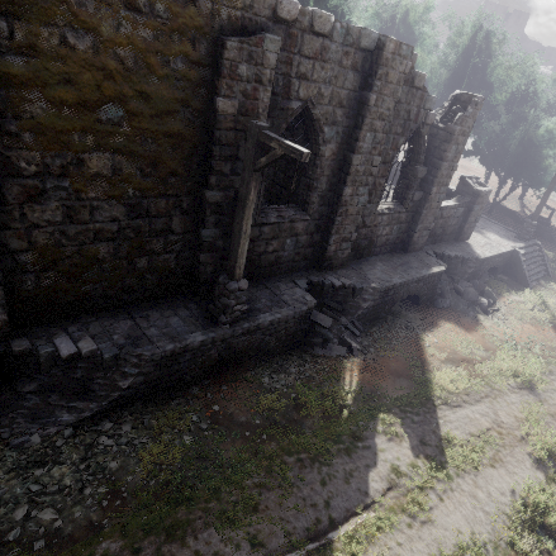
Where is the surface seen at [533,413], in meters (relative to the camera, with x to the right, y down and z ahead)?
(8.10, 4.29, 11.71)

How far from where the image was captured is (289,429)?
371 inches

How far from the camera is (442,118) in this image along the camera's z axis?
1566cm

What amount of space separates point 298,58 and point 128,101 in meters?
4.07

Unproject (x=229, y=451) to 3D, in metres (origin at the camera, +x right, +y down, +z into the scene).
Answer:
(-0.99, 3.71, 8.61)

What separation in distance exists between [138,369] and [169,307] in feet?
6.96

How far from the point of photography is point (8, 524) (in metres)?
6.71

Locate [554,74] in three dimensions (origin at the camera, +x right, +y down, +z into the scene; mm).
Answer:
(24208, -17836, 33846)

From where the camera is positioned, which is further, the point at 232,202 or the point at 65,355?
the point at 232,202

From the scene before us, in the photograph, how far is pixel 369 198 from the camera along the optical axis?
46.2 ft

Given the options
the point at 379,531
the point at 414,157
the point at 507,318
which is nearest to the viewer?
the point at 379,531

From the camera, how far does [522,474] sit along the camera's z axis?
9.39 meters

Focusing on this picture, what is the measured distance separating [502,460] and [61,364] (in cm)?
1069

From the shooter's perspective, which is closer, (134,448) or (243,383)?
(134,448)

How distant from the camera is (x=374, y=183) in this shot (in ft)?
45.4

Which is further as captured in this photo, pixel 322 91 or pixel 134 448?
pixel 322 91

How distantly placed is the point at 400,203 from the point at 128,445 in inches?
498

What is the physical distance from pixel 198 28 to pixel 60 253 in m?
5.13

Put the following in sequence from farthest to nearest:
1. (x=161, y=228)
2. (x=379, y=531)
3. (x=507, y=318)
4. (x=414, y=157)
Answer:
(x=507, y=318) > (x=414, y=157) > (x=161, y=228) > (x=379, y=531)

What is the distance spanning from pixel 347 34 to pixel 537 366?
1206 cm

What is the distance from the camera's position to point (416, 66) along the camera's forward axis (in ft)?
106

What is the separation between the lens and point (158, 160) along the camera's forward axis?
8997 millimetres

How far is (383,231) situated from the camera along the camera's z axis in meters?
15.7
